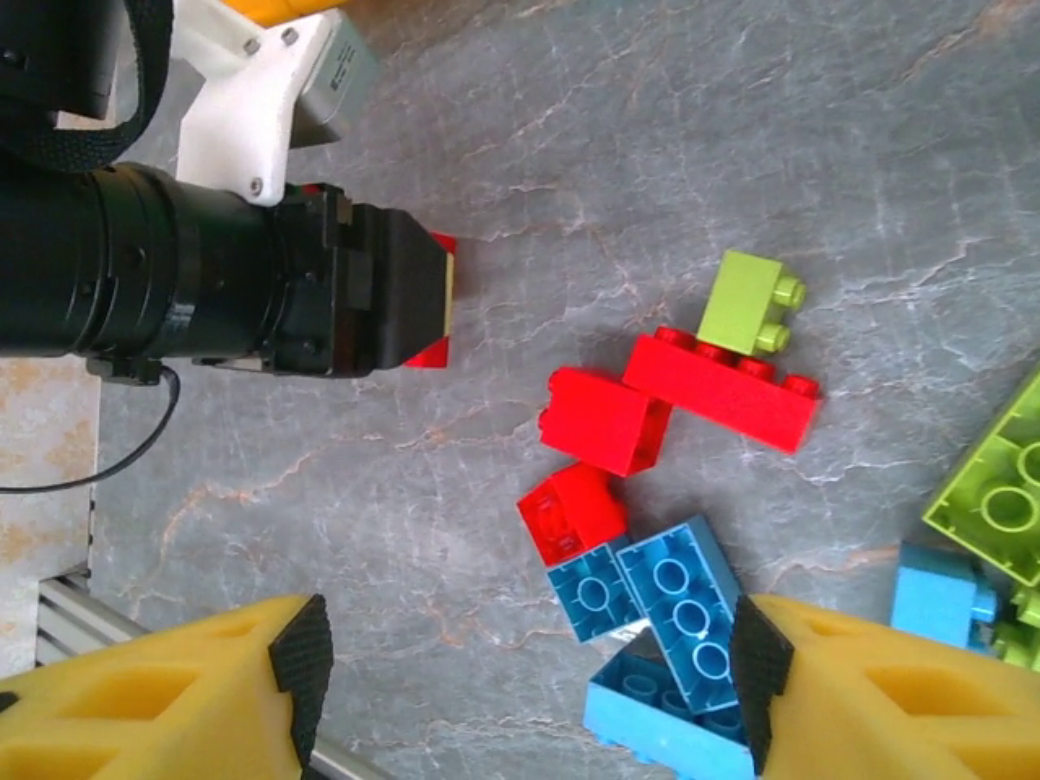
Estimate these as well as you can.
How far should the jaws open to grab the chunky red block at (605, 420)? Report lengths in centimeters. 3.3 cm
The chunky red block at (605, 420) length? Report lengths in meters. 0.047 m
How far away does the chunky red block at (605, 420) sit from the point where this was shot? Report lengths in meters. 0.236 m
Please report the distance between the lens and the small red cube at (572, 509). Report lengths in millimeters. 242 mm
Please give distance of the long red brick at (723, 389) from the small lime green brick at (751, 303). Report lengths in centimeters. 3.0 cm
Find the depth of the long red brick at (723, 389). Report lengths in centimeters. 21.3 cm
